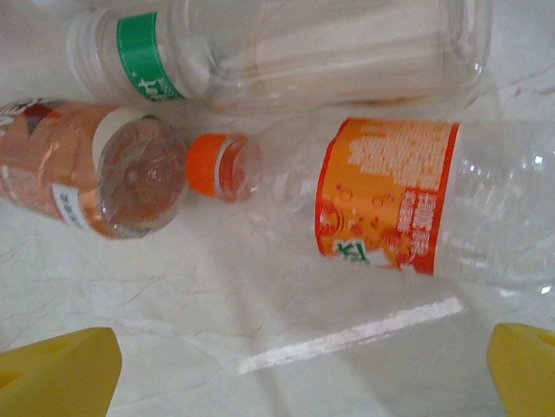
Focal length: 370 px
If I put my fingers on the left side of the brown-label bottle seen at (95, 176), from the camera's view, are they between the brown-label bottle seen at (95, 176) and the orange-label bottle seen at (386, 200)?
No
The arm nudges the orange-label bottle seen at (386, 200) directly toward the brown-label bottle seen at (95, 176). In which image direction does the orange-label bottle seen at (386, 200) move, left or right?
Left
